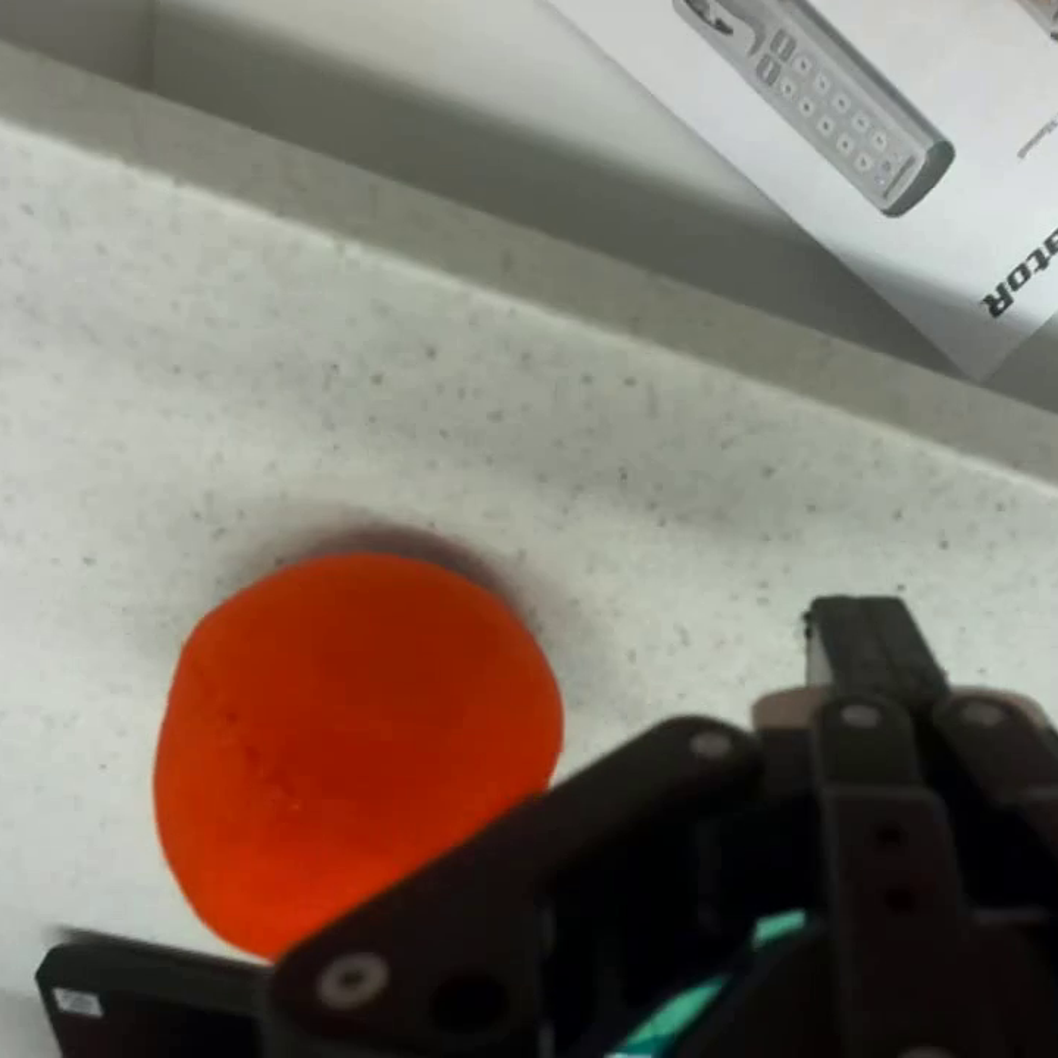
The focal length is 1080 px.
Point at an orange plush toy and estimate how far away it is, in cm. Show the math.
Pixel: (360, 732)
Edges: (160, 836), (513, 614)
Span in pixels = sqrt((513 - 160)^2 + (836 - 614)^2) = 417 px
Real span: about 7.8 cm
Depth = focal length * real span / span in pixels = 1080 * 7.8 / 417 = 20.2 cm
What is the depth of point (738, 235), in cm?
33.7
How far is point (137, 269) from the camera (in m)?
0.20
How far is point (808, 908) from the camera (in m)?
0.12
